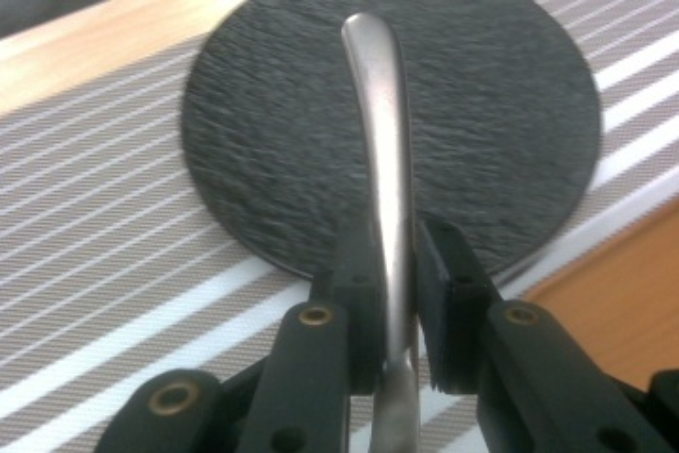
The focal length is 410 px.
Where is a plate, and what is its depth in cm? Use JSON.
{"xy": [268, 142], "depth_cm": 20.3}
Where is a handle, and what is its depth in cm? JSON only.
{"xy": [385, 170], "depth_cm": 9.7}
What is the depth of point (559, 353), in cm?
6.1
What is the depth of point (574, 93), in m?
0.203
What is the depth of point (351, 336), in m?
0.077
